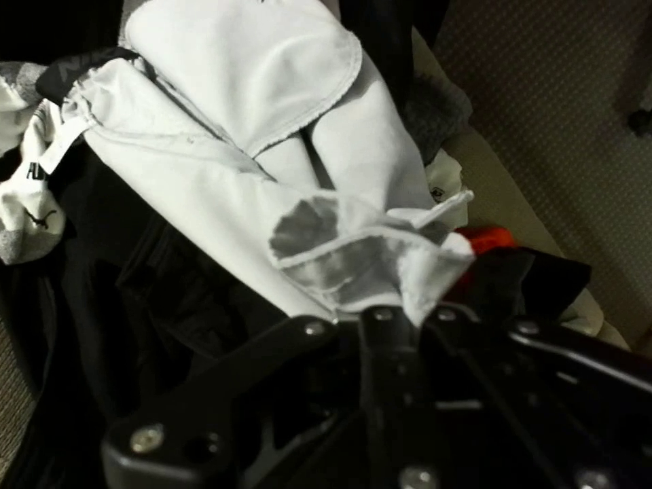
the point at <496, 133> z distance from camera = 1385mm.
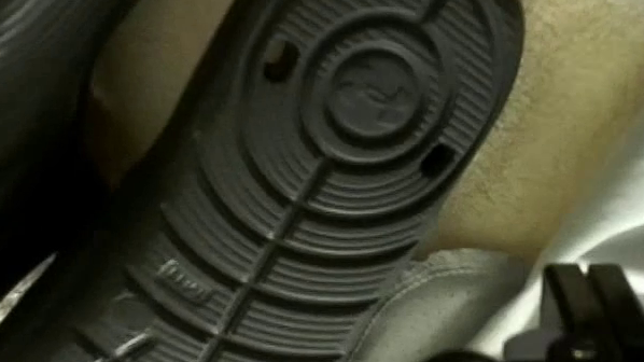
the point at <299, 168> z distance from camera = 235mm.
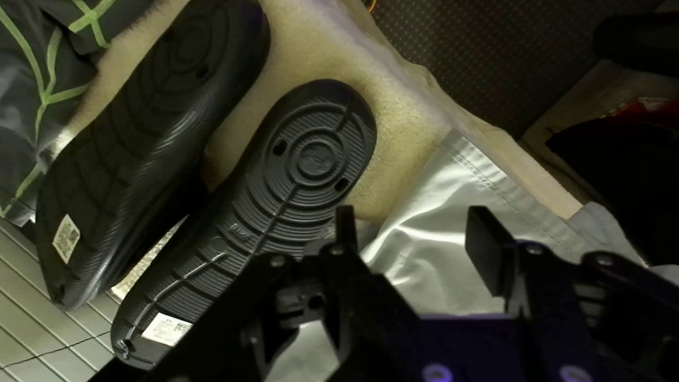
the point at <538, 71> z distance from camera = 1200mm.
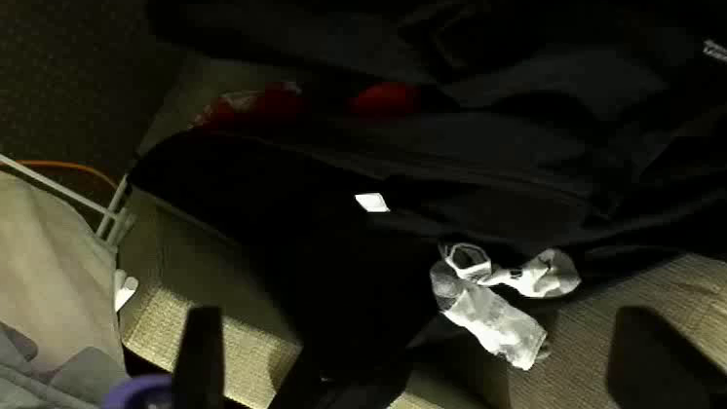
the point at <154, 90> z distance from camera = 1415mm.
